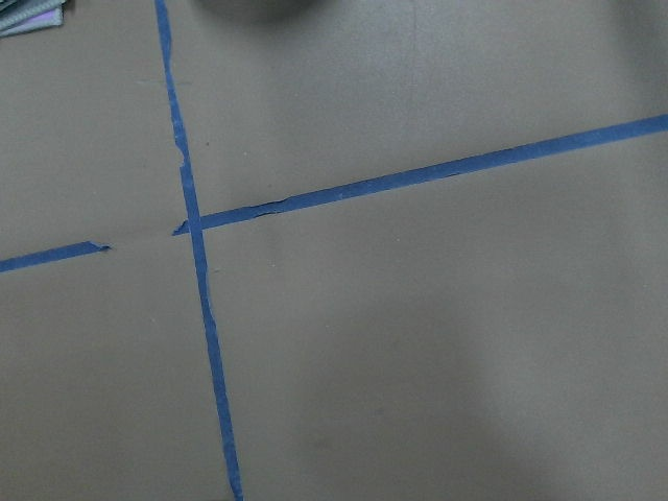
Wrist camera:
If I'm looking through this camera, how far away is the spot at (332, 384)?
roughly 0.342 m
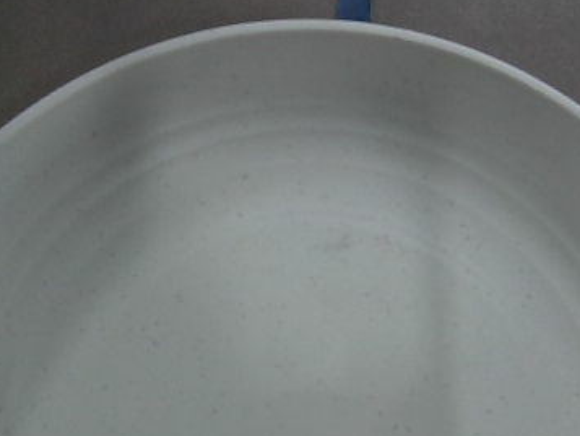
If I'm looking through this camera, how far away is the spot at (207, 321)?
roughly 0.182 m
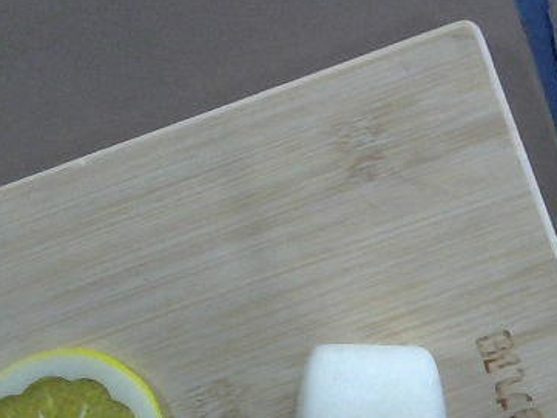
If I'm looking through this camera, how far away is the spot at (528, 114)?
roughly 0.207 m
